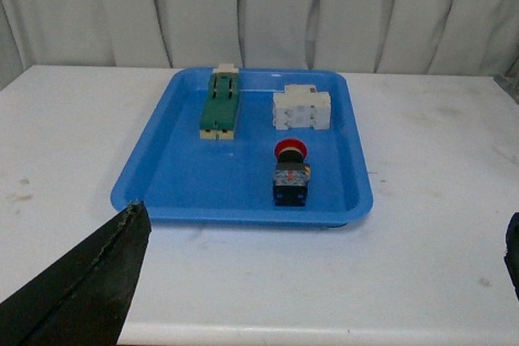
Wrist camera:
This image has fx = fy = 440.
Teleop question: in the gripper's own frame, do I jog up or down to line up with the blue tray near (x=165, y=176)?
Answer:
down
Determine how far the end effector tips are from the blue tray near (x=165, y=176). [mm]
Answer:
431 mm
